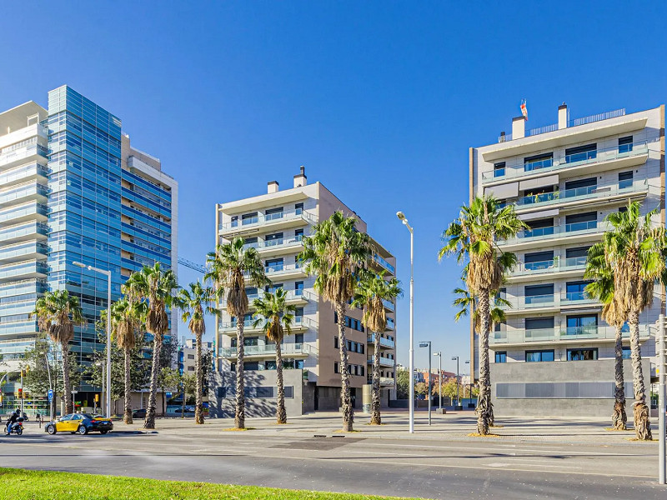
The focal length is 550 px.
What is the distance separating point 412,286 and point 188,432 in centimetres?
1730

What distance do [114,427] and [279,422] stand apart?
1269cm

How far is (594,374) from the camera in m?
42.0

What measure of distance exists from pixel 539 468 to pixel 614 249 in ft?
45.8

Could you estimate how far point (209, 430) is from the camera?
3681 cm

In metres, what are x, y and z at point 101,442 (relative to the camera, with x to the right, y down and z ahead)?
(-12.05, 10.02, 28.41)

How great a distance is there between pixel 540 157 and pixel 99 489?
46.1 m

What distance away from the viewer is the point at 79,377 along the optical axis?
2822 inches

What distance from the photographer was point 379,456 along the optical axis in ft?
68.4

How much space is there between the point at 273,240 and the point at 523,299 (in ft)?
89.9

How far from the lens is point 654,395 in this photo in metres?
42.7

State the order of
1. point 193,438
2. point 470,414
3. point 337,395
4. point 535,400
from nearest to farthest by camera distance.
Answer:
point 193,438 < point 535,400 < point 470,414 < point 337,395

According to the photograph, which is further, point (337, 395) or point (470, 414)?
point (337, 395)

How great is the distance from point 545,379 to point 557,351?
322cm

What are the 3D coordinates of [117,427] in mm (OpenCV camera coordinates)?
(-16356, 13509, 41531)

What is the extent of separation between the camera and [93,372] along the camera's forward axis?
68.1 metres

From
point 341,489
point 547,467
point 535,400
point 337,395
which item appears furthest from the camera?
point 337,395

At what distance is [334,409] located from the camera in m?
61.5

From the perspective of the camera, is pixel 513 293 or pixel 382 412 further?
pixel 382 412

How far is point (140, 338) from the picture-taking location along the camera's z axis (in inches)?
2630

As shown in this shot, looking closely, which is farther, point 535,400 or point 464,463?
point 535,400

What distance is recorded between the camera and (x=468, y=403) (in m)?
71.1

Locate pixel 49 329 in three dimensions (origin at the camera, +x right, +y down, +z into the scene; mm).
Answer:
(-26457, 7420, 51000)
